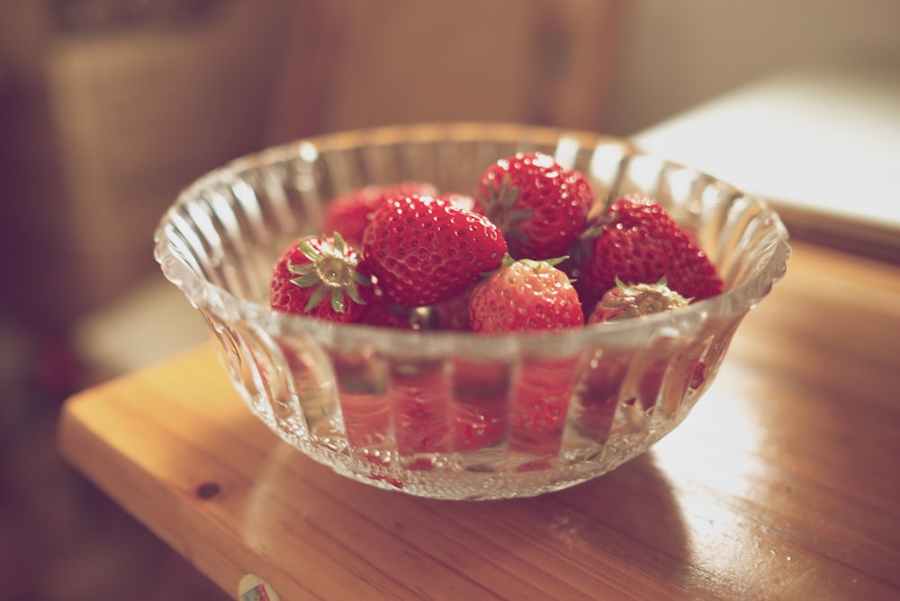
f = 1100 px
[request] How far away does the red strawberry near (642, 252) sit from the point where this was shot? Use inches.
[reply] Approx. 11.2in.
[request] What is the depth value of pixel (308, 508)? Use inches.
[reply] Approx. 11.2in.
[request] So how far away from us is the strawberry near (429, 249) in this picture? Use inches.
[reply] Approx. 10.8in.
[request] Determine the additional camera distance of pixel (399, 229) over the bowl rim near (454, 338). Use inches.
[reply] Approx. 1.9in.
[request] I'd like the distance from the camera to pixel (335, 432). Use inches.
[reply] Approx. 10.4in.
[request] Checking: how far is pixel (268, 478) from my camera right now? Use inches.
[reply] Approx. 11.7in.
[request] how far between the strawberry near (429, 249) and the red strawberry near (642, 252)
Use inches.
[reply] Approx. 2.2in.
